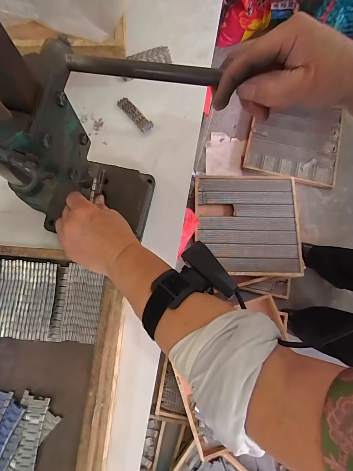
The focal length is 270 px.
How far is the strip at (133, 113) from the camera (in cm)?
45.1
